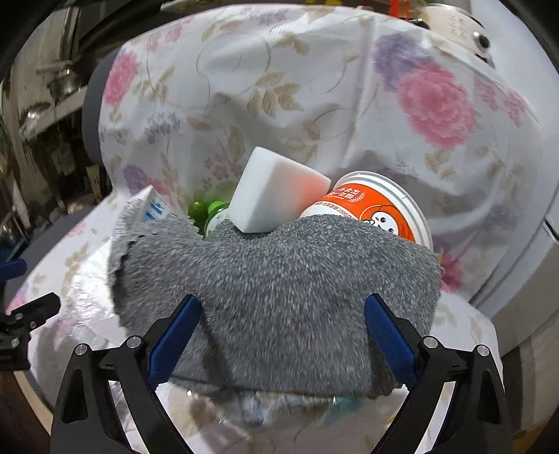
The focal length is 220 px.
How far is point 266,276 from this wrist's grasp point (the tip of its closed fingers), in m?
0.025

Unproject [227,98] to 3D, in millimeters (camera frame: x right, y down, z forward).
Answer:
(-63, -164, 210)

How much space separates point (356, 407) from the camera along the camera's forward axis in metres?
0.139

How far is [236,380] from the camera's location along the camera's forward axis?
0.118 meters

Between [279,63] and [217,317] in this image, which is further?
[279,63]

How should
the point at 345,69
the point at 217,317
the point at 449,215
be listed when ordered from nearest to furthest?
the point at 217,317, the point at 345,69, the point at 449,215

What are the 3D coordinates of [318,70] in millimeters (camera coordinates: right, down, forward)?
(40, -186, 183)

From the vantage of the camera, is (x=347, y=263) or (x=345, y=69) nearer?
(x=347, y=263)

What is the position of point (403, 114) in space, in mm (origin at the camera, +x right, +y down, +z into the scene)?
(139, -142, 187)

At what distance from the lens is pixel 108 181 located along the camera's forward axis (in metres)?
0.362

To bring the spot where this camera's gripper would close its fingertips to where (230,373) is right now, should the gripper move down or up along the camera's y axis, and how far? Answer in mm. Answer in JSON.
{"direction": "down", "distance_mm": 52}

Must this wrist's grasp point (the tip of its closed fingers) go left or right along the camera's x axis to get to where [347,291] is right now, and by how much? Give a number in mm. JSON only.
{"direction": "right", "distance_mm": 35}

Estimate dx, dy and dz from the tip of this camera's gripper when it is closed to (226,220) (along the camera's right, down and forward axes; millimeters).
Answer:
(-59, -55, 90)

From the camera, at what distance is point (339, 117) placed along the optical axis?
20.6 centimetres

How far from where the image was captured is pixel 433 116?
0.176m

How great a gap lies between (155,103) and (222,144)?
13.2 cm

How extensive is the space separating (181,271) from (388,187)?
0.172m

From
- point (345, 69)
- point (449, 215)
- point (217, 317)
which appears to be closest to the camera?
point (217, 317)

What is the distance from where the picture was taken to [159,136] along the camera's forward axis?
24.9 cm

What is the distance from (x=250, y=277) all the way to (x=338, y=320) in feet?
0.176

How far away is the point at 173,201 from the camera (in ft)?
1.062

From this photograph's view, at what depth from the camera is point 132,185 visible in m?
0.337

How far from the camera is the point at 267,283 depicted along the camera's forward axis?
0.366 feet

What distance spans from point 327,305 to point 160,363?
8.7 centimetres

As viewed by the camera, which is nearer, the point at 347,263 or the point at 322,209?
the point at 347,263

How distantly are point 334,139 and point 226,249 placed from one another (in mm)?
177

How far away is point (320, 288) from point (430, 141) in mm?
223
